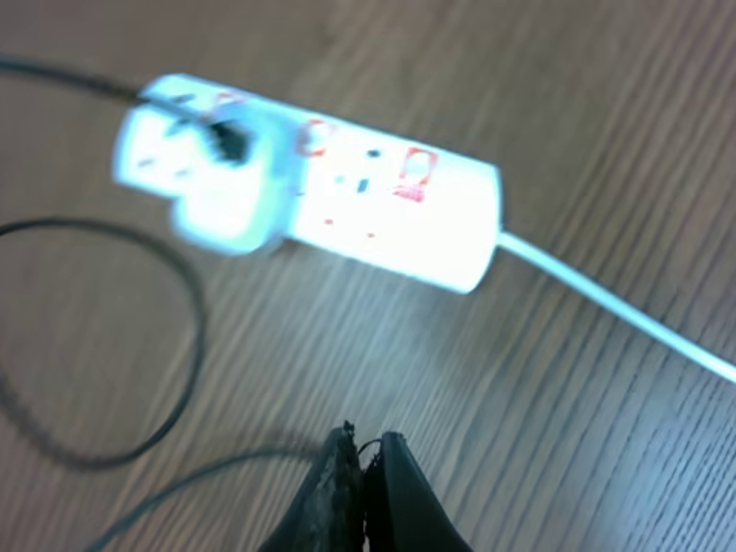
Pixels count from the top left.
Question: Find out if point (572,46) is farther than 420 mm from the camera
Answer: No.

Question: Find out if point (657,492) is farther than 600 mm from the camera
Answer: No.

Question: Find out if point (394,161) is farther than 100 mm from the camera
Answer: Yes.

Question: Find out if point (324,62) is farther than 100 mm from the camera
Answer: Yes.

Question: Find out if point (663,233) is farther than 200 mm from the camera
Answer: Yes.

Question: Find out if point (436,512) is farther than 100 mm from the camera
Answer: No.

